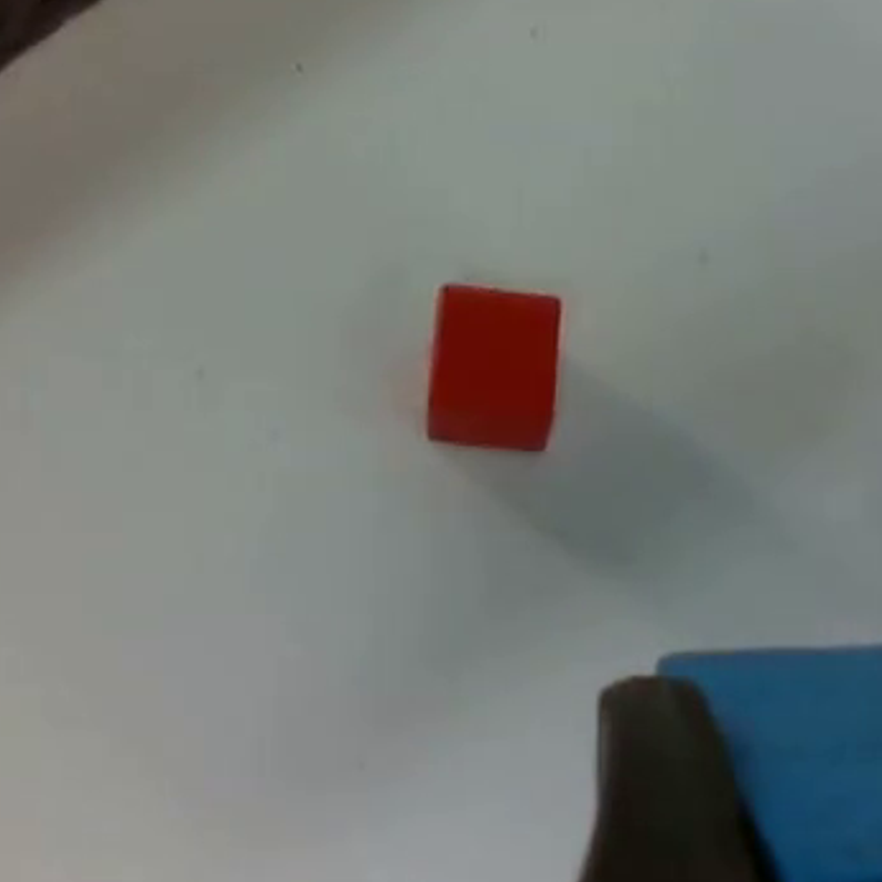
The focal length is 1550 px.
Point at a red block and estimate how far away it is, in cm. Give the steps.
Location: (498, 368)
Opposite edges: (486, 446), (503, 289)
Size in pixels = √((503 - 486)² + (446 - 289)²) = 158 px
Physical size ≈ 3.8 cm
Distance from the camera = focal length · physical size / size in pixels = 1550 · 3.8 / 158 = 37.3 cm
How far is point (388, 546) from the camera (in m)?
0.361
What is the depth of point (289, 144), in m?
0.394
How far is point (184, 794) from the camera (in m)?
0.340
